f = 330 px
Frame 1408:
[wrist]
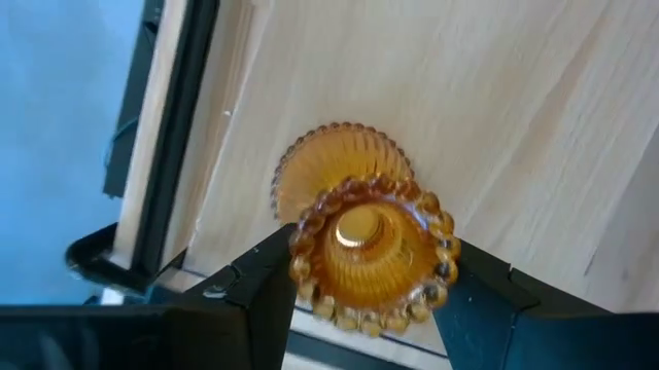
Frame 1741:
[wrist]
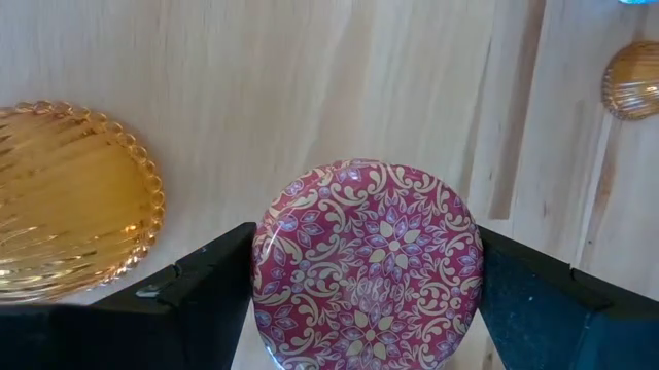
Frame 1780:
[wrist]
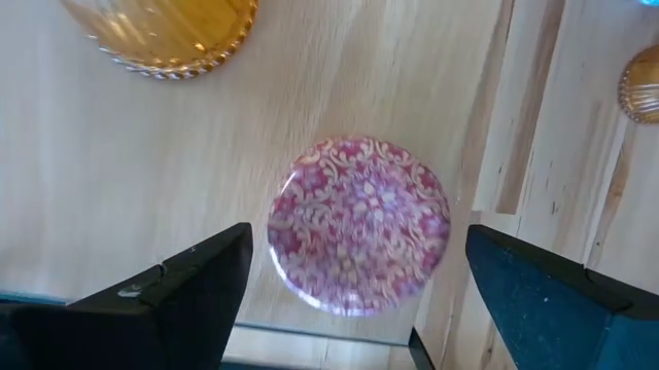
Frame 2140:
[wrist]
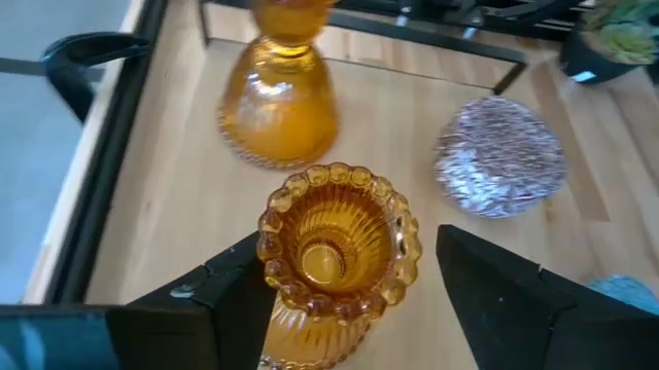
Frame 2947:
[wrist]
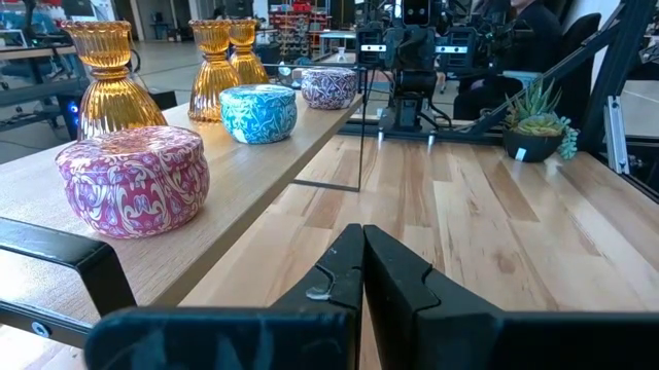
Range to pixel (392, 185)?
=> 53.9 cm
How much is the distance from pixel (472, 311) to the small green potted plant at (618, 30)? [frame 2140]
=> 55.5 cm
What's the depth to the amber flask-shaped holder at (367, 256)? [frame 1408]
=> 8.8 cm
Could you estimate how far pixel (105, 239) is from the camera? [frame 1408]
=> 28.8 cm
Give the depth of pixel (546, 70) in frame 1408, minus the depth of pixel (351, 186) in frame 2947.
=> -37.6 cm
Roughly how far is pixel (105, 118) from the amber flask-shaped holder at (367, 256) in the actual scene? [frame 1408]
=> 123.1 cm
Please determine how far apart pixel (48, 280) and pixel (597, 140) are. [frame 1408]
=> 146.0 cm
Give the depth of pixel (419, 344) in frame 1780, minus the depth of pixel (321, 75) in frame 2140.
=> 16.5 cm
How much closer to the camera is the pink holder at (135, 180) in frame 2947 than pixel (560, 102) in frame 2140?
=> 32.9 cm
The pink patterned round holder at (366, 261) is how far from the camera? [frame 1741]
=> 7.9 cm
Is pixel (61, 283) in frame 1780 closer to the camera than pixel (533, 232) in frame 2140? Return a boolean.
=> true
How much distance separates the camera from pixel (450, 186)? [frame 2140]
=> 18.3 cm
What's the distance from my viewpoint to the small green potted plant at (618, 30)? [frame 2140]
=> 44.2 cm
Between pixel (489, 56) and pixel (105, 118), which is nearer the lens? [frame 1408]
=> pixel (489, 56)
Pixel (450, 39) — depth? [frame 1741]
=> 27.4 cm
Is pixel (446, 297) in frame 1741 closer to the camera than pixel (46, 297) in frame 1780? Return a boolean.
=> true
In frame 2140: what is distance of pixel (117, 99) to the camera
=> 34.1 cm
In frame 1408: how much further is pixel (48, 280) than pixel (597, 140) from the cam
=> 93.2 cm
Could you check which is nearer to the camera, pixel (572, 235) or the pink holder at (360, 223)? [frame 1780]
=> the pink holder at (360, 223)
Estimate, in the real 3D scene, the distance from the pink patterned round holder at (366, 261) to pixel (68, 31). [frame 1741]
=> 27.8 cm
